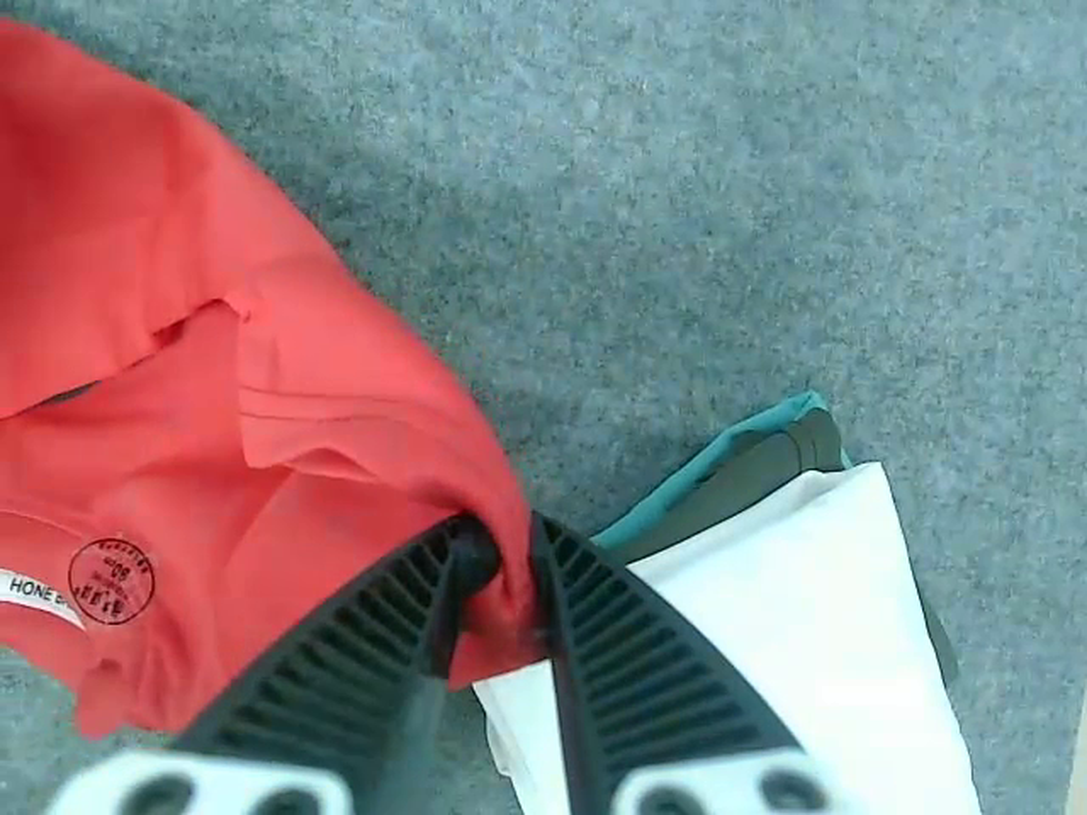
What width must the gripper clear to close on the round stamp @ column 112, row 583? Around 2.4 centimeters.
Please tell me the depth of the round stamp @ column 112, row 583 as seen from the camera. Around 20.8 centimeters.
